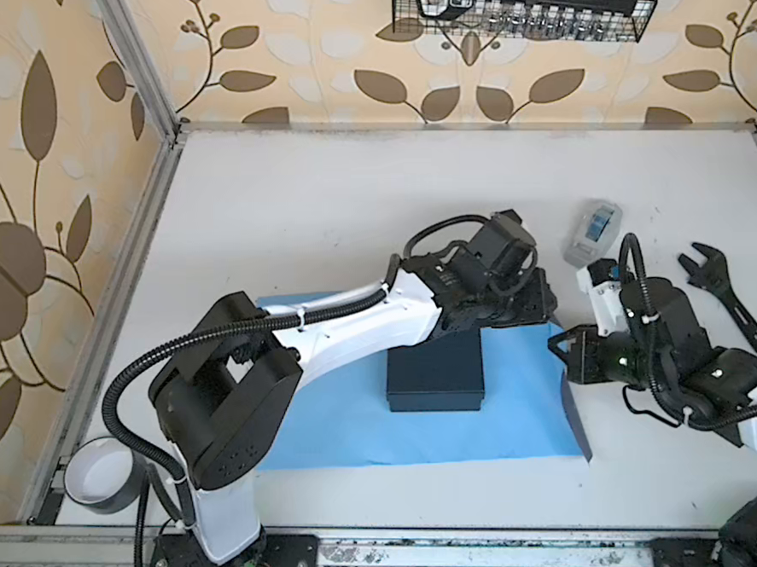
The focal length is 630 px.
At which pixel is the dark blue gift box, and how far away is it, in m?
(448, 375), 0.842 m
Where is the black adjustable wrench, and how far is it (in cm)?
(713, 274), 100.4 cm
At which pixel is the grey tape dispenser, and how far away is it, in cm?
(595, 223), 102.0 cm
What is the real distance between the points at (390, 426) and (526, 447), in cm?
18.9
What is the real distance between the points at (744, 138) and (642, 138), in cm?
19.5
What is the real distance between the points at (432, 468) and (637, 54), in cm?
77.7
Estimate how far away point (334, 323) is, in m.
0.529
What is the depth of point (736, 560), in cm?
65.4
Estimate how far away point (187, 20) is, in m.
1.086
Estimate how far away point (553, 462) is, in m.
0.847
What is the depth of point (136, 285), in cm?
103.0
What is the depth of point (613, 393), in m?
0.737
